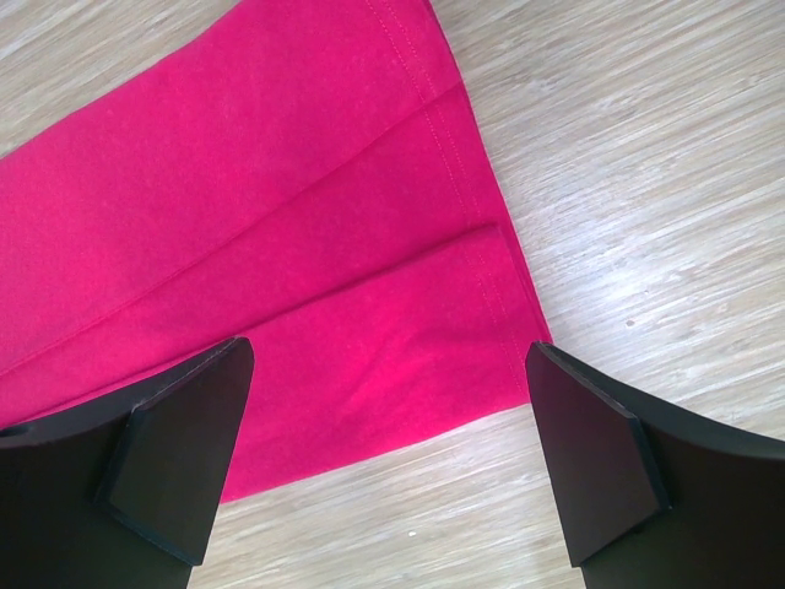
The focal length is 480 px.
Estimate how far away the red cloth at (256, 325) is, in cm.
27.9
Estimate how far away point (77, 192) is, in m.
0.282
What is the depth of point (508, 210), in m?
0.260
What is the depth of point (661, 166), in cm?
24.7
